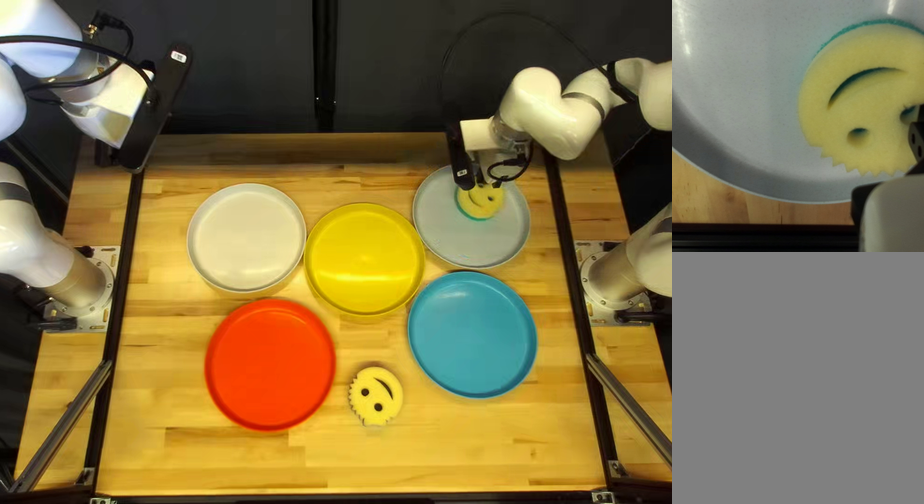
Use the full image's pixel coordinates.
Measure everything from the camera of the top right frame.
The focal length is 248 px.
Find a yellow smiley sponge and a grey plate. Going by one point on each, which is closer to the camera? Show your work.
Yellow smiley sponge: pixel (875, 93), depth ≈ 14.3 cm
Grey plate: pixel (730, 84), depth ≈ 18.1 cm
Comparison: 14.3 < 18.1
Answer: yellow smiley sponge
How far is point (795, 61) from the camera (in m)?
0.174
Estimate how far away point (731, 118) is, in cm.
19.4
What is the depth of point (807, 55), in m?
0.172
